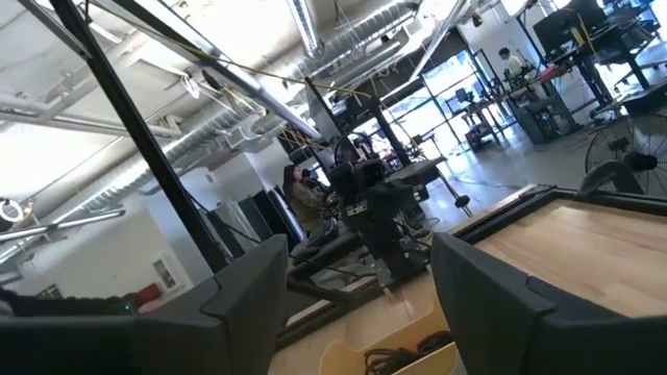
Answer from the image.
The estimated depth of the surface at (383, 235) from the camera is 0.75 m.
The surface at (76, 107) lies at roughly 3.06 m from the camera.
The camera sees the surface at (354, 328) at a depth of 0.67 m.
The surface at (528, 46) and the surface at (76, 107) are 5.41 m apart.
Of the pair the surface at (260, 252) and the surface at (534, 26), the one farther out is the surface at (534, 26).
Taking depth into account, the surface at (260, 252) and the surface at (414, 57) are 5.69 m apart.
